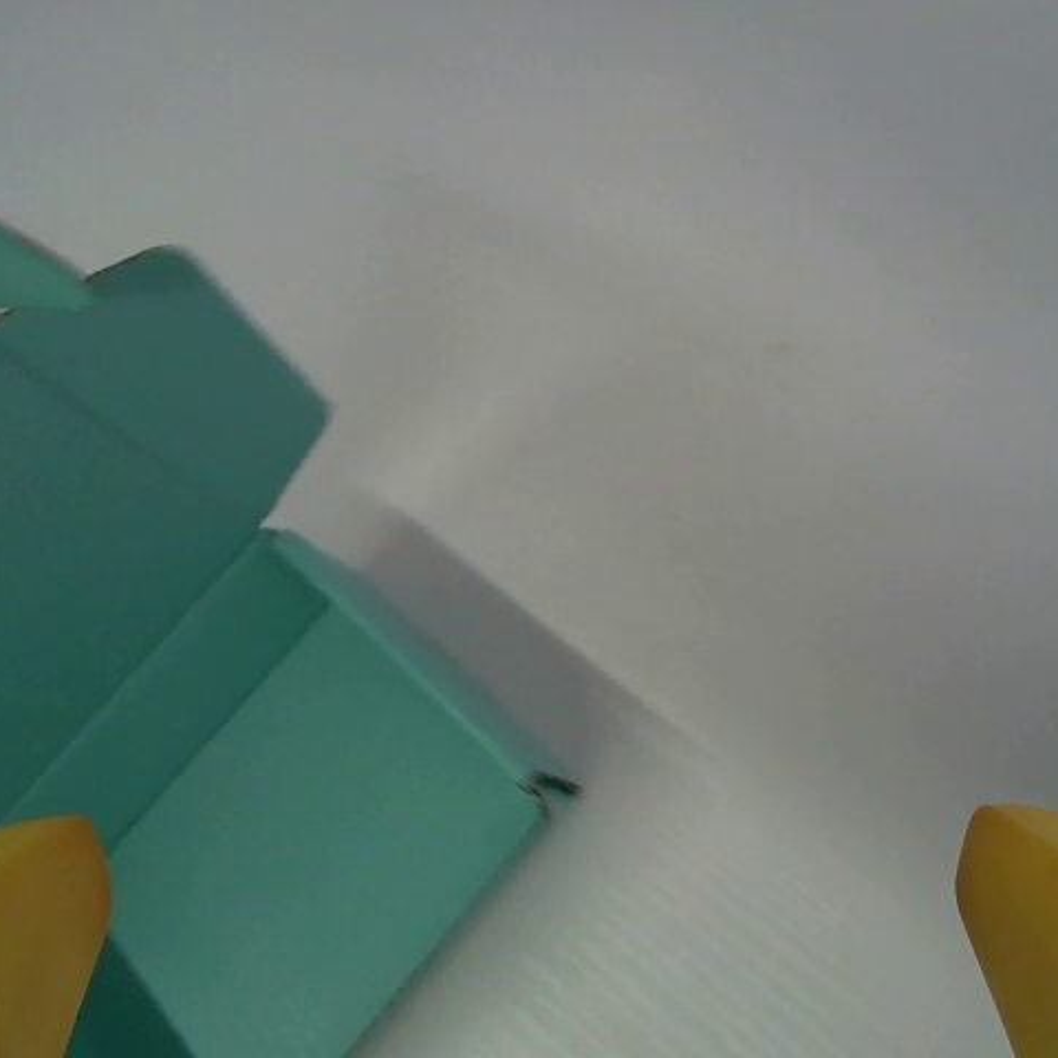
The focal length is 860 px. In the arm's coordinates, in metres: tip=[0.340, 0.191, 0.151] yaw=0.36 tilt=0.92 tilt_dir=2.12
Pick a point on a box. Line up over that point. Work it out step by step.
Box: pixel (62, 622)
Spot straight below the gripper: (662, 897)
Gap right in the picture ≈ -0.125 m
Gap up in the picture ≈ 0.058 m
Picture right, in the arm's axes = (cos(yaw), sin(yaw)) = (cos(0.36), sin(0.36)) = (0.936, 0.352)
Picture up, in the arm's axes = (-sin(yaw), cos(yaw)) = (-0.352, 0.936)
Move = gap right × picture right + gap up × picture up = -0.125 × (0.936, 0.352) + 0.058 × (-0.352, 0.936) = (-0.137, 0.010) m
New position = tip + move = (0.340, 0.191) + (-0.137, 0.010) = (0.203, 0.201) m
Length of the move = √((-0.137)² + 0.010²) = 0.137 m
Lined up before moving (within 0.02 m)? 0.137 ≥ 0.02, so no
